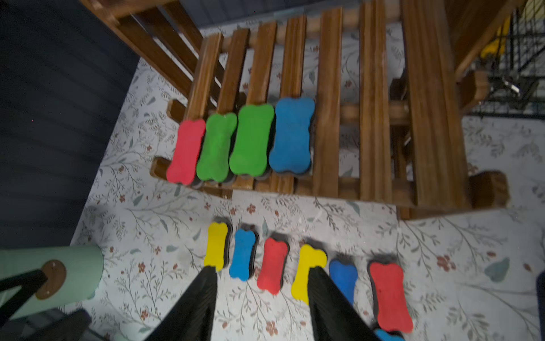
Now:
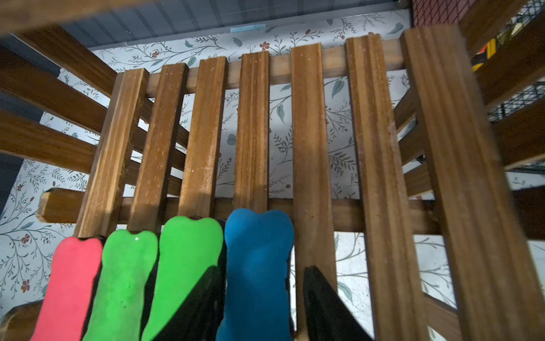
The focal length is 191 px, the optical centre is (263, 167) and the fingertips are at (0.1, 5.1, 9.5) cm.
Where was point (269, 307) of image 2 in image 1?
[298, 141]
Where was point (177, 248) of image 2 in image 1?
[248, 119]
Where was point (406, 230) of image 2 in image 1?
[384, 111]
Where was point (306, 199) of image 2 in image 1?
[324, 98]
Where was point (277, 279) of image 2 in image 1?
[303, 127]
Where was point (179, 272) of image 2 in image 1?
[249, 130]
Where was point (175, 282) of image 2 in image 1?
[247, 134]
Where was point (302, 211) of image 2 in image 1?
[321, 106]
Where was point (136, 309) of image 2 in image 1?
[226, 148]
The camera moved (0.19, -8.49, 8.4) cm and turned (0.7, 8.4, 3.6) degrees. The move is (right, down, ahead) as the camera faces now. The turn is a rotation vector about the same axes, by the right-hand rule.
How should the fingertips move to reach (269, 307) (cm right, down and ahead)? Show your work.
In image 1: (298, 141)
Lens distortion: small, but non-square pixels can throw off triangulation
Depth by eye: about 9.3 cm
Right of the camera: about 0.3 cm
Down from the camera: about 6.4 cm
From the fingertips = (right, down, depth) - fingertips = (0.3, 6.4, 9.3) - (0.1, 5.1, 9.5) = (0.2, 1.3, -0.2) cm
If I closed now, would that point be between the fingertips? maybe
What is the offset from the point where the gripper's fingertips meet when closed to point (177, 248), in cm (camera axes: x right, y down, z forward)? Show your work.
In image 1: (248, 119)
Lens distortion: small, but non-square pixels can throw off triangulation
Depth by eye: about 10.9 cm
Right of the camera: about -4.9 cm
Down from the camera: about 4.3 cm
From the fingertips = (right, down, depth) - fingertips = (-4.9, 4.3, 10.9) - (0.1, 5.1, 9.5) = (-5.0, -0.8, 1.4) cm
If I closed now, would that point be between the fingertips? no
